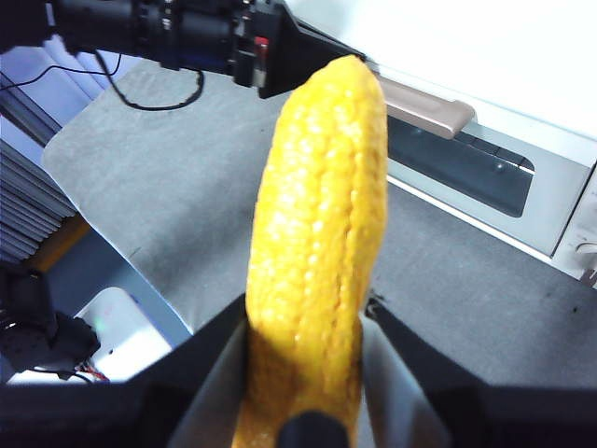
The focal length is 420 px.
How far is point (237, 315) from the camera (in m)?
0.110
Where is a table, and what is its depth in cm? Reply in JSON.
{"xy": [187, 159], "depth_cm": 61.5}
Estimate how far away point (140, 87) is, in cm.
72.8
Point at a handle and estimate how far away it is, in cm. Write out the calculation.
Pixel: (424, 107)
Endpoints: (416, 126), (427, 93)
Apparent span = √((427 - 416)² + (126 - 93)²) = 35 px
True span ≈ 2.5 cm
Depth = focal length × true span / apparent span = 420 × 2.5 / 35 = 30.0 cm
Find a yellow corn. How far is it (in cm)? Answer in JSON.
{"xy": [317, 233], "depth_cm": 10.0}
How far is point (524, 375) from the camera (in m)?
0.369
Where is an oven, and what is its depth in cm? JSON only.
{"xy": [522, 187], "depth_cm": 32.7}
